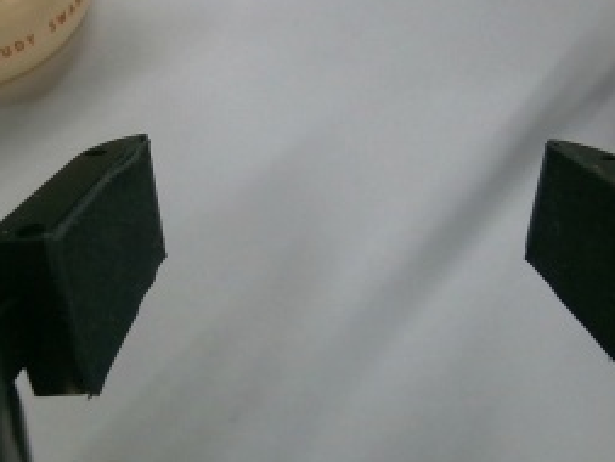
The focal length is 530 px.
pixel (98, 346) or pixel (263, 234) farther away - Pixel (263, 234)
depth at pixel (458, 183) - 20.4 cm
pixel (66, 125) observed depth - 17.9 cm
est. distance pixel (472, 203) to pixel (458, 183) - 0.9 cm
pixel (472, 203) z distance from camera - 20.2 cm
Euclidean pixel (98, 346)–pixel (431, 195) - 14.4 cm
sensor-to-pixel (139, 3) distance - 20.6 cm
